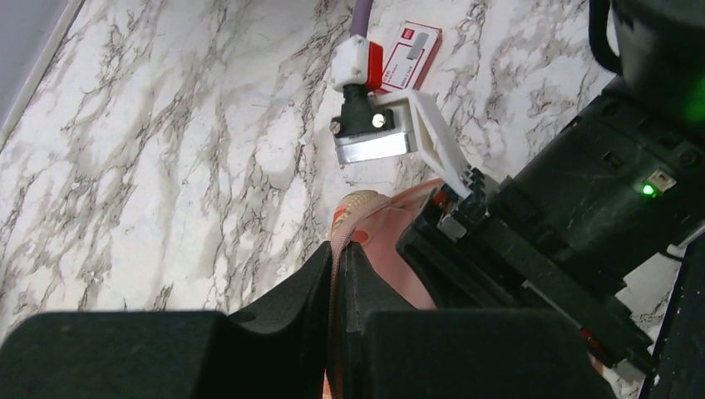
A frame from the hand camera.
[request] which is nearer, point 431,288 or point 132,203
Tell me briefly.
[reply] Looks like point 431,288.
[request] What depth does the camera see point 201,49 at? In cm, please. Tell me briefly.
[reply] It's roughly 40.5cm from the lens.
[request] From this vantage point, how far off is point 165,139? In cm, please. Tell me briefly.
[reply] Estimated at 38.9cm.
[request] Give me the depth of point 81,160. In cm, please. Tell me briefly.
[reply] Somewhere near 41.6cm.
